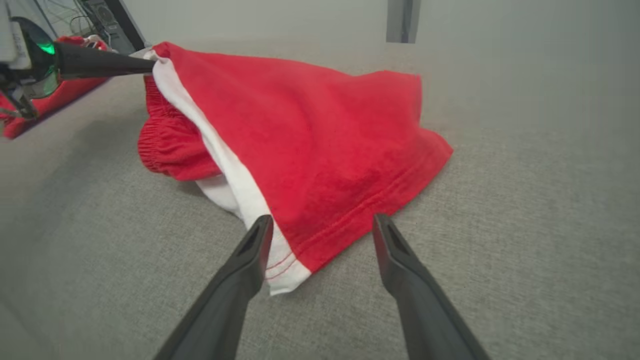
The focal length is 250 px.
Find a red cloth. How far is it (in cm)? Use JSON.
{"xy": [310, 130], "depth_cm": 16.7}
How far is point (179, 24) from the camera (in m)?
0.834
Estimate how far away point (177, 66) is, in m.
0.224
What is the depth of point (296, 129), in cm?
16.7
